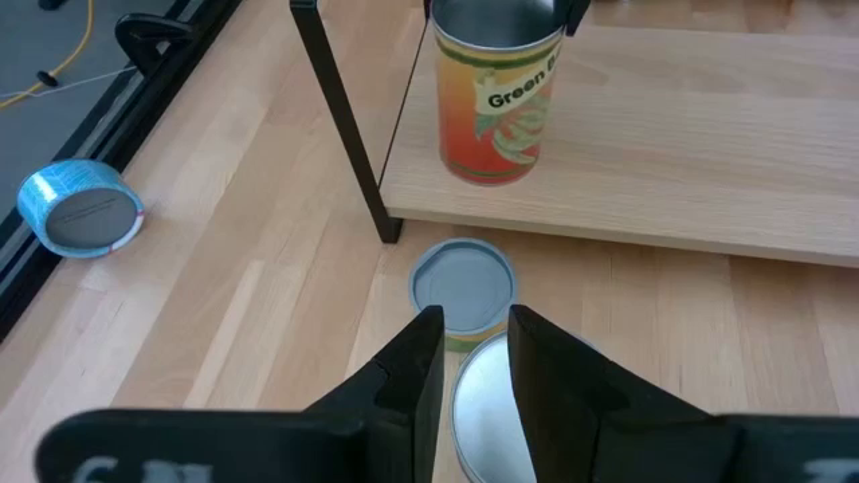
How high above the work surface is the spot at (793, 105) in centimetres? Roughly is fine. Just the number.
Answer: 4
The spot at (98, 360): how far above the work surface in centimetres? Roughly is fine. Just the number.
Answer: 0
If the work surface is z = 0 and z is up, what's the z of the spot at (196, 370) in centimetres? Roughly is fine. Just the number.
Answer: 0
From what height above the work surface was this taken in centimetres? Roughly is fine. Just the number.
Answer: 27
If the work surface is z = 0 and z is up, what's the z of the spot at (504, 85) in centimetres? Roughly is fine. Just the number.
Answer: 12
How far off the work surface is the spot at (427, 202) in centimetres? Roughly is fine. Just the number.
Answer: 4
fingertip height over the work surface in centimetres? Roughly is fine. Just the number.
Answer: 16
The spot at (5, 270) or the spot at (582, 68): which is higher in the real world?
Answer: spot at (582, 68)
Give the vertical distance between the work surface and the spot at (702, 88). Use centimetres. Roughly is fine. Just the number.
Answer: 5
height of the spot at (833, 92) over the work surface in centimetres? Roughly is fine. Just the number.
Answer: 4
